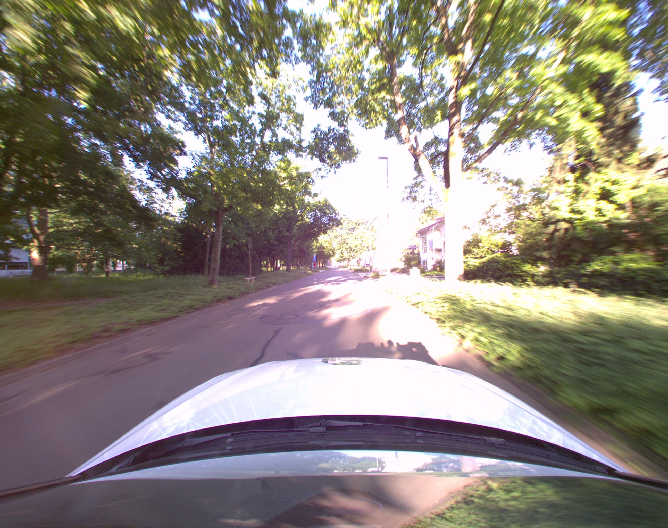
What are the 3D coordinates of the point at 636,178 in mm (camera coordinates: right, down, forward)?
(9632, -2679, 8072)

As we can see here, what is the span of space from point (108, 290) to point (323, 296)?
11247 millimetres

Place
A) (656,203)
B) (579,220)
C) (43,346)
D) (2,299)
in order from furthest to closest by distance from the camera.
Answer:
(2,299)
(579,220)
(656,203)
(43,346)

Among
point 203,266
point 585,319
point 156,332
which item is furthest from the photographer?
point 203,266

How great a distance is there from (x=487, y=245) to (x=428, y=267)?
67.9 feet

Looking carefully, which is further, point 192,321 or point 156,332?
point 192,321

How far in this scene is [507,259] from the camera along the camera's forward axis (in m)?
11.3

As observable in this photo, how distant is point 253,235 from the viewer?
1230 inches

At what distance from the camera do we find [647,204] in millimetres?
7177

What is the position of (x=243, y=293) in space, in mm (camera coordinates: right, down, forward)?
(-4961, 1610, 13008)

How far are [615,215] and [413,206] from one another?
8572 millimetres

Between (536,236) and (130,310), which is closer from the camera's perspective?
(130,310)

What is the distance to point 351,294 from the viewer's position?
41.1 feet

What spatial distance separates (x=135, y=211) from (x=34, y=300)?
618 centimetres

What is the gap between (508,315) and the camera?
13.7 feet

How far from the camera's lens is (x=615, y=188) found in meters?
7.77

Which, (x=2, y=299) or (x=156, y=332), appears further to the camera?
(x=2, y=299)

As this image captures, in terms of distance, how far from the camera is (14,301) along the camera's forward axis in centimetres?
1047

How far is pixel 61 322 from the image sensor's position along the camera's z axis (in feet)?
18.2

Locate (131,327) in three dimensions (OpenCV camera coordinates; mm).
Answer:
(-5032, 1553, 6069)

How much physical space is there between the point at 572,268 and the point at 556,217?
198 centimetres

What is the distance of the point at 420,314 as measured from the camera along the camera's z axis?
6967 mm

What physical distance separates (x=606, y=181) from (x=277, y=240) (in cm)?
3407
